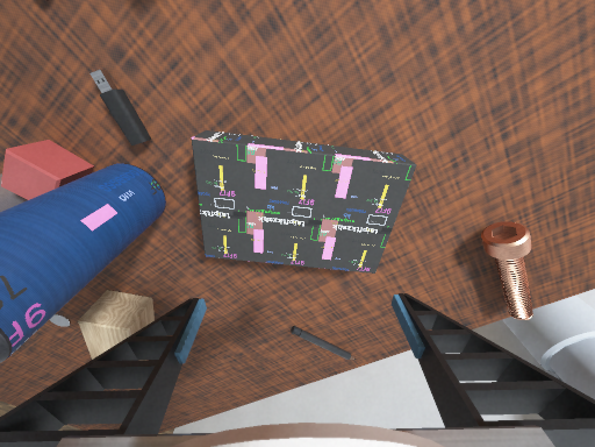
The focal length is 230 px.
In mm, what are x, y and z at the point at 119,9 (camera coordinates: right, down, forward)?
(-107, -128, 139)

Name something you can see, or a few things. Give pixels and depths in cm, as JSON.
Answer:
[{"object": "block", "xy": [114, 319], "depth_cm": 23.6}, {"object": "can", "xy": [67, 243], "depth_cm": 11.8}, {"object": "box", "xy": [296, 200], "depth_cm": 17.0}, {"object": "coin", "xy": [61, 320], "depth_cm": 29.0}, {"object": "pen", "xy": [321, 342], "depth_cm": 29.5}, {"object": "bolt", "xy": [510, 265], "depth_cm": 20.5}]

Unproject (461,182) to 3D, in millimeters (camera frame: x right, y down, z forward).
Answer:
(135, -34, 191)

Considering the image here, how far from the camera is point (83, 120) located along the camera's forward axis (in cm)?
17.2

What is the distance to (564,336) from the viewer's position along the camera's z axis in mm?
269

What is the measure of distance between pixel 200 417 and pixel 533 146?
608 mm

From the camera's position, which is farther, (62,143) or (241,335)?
(241,335)

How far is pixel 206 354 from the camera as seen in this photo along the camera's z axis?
326 mm

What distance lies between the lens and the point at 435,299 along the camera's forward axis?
0.262 metres

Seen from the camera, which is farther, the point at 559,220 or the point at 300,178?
the point at 559,220

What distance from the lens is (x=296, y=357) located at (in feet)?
1.071

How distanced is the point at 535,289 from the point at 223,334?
363mm

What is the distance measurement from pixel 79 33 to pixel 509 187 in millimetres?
328

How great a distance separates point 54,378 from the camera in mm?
369

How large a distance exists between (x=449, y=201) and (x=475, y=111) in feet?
0.232

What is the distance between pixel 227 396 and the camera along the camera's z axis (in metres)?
0.389

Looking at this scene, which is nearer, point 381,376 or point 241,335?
point 241,335

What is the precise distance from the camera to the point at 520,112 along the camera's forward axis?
0.164 m
